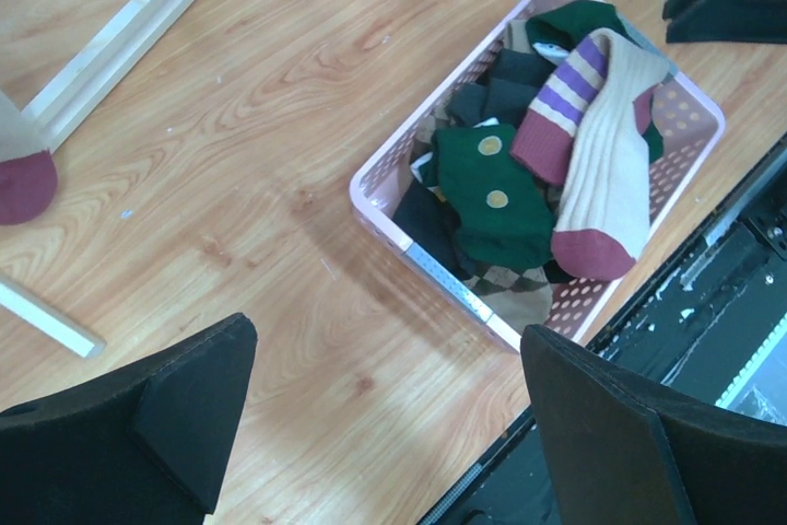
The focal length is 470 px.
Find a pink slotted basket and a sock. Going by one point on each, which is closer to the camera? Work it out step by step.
Pink slotted basket: pixel (689, 117), depth ≈ 43.1 cm
Sock: pixel (601, 226), depth ≈ 35.0 cm
Depths: 35.0 < 43.1
Answer: sock
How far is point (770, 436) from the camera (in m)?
0.060
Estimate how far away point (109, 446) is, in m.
0.074
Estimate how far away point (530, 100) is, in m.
0.371
